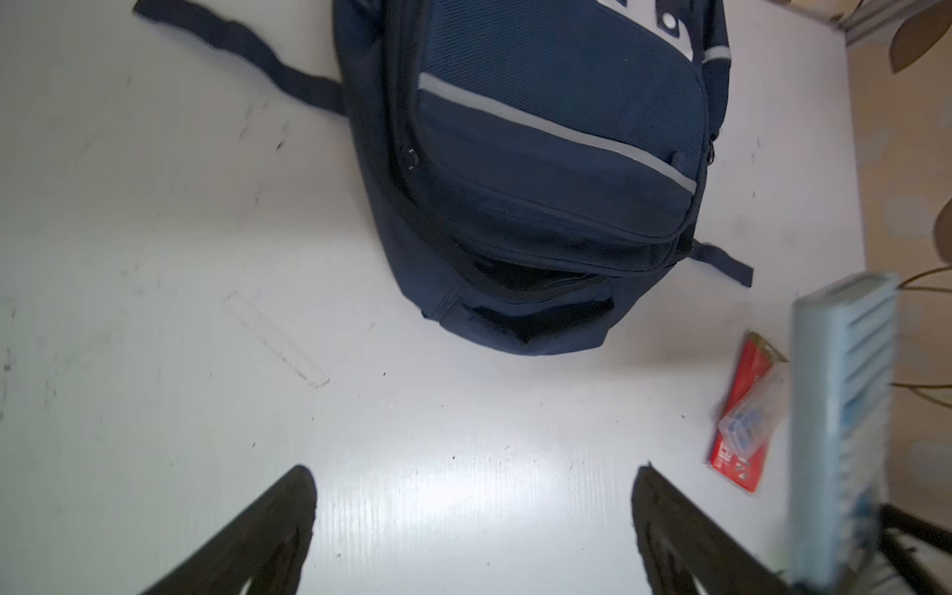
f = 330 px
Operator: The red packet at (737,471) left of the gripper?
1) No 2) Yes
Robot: 1) No
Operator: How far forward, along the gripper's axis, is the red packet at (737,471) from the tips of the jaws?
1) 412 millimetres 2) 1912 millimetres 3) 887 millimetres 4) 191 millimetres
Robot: 4) 191 millimetres
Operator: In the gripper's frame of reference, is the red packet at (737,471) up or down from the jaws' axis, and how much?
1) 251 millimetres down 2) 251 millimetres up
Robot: 1) 251 millimetres down
